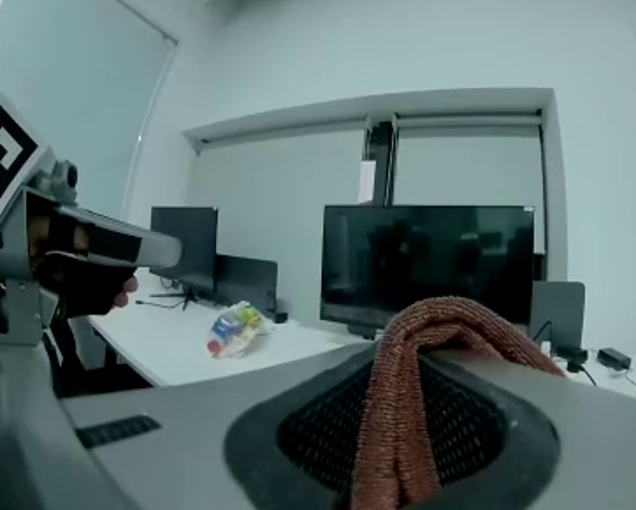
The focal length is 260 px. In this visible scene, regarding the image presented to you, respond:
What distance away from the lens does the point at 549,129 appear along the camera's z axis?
74.1cm

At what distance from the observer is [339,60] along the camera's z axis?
1.145m

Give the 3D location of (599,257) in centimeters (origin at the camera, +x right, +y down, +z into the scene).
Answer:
(94.4, 5.0, 58.4)

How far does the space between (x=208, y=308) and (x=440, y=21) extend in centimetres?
177.5

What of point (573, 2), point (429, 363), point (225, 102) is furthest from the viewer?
point (225, 102)

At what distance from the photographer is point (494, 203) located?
94.8cm

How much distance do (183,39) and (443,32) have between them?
177.5 cm

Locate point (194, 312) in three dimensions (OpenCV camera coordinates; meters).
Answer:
(-0.556, 0.257, 1.219)

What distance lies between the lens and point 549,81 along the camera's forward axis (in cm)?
64.5

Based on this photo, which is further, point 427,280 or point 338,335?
point 338,335

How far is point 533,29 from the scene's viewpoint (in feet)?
2.155

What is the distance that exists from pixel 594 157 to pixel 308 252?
1.331m

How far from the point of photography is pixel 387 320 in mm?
749

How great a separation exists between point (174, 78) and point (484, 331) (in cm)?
222.0

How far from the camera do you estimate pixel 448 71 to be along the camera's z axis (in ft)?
2.831

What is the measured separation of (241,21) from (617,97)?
95.82 inches

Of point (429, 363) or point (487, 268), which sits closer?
point (429, 363)

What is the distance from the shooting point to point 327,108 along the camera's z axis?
47.48 inches

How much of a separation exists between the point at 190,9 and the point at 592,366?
2.910 m

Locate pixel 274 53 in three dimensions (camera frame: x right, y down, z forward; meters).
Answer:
(-0.335, -1.182, 1.386)

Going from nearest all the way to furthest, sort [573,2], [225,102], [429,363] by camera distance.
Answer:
1. [429,363]
2. [573,2]
3. [225,102]

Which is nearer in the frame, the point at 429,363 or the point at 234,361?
the point at 429,363

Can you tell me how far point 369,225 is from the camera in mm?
764
